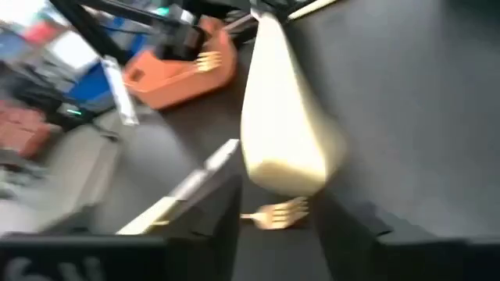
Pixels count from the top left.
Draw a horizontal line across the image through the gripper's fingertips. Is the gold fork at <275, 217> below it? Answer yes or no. Yes
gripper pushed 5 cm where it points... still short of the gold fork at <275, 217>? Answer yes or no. Yes
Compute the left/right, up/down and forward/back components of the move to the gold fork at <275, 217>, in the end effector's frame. Right: 1.0 cm, down: 9.3 cm, forward: 10.0 cm
